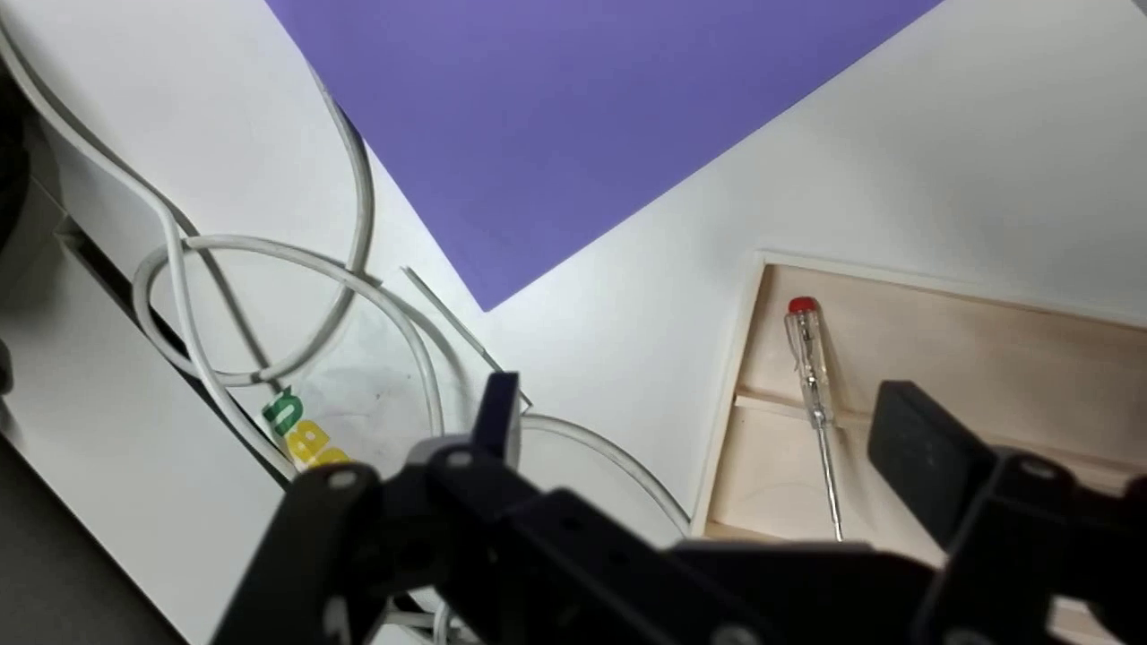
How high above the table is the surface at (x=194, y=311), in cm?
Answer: 0.0 centimeters.
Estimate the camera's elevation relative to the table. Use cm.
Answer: 41.5 centimeters.
